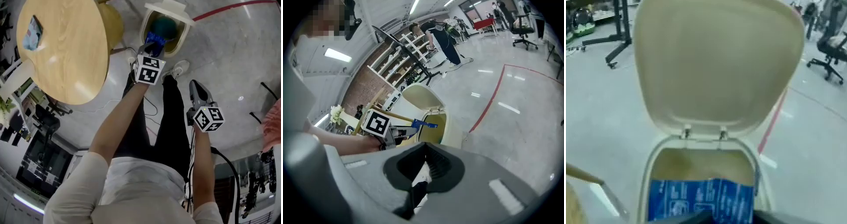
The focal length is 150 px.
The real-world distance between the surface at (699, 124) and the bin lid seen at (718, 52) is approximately 13.9 cm.
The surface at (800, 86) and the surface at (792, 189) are 120.7 cm apart.
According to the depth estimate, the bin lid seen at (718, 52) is 16.1 cm from the camera.
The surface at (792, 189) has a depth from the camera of 60.0 cm.
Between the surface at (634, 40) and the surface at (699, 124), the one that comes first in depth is the surface at (634, 40).
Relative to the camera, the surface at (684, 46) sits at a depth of 15.6 cm.
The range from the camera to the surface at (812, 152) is 78.3 cm.
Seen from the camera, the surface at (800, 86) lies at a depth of 143.5 cm.
